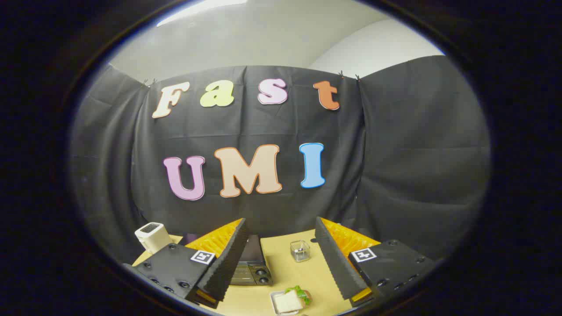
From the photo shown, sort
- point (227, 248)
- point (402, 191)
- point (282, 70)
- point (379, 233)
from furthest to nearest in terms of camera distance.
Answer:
1. point (282, 70)
2. point (379, 233)
3. point (402, 191)
4. point (227, 248)

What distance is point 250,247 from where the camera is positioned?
438 millimetres

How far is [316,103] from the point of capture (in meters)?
0.91

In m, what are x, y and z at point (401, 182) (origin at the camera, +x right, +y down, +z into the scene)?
(0.702, 0.132, 0.654)

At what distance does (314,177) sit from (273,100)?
0.63 m

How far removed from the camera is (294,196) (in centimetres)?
86.3

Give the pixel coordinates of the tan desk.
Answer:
[285,272]

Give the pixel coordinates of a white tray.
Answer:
[275,303]

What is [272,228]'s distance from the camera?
827 mm

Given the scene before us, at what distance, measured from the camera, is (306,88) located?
0.90 m

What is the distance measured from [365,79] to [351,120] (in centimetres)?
47.7

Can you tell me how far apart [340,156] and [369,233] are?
0.70 meters

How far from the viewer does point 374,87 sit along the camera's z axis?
803 mm

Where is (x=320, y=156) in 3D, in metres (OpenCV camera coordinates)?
(0.227, -0.054, 0.904)

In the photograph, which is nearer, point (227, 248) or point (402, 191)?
point (227, 248)

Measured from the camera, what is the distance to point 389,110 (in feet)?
2.36

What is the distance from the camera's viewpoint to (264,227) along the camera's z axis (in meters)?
0.81

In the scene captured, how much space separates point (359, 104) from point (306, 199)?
37.34 inches

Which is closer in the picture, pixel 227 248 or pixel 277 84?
pixel 227 248
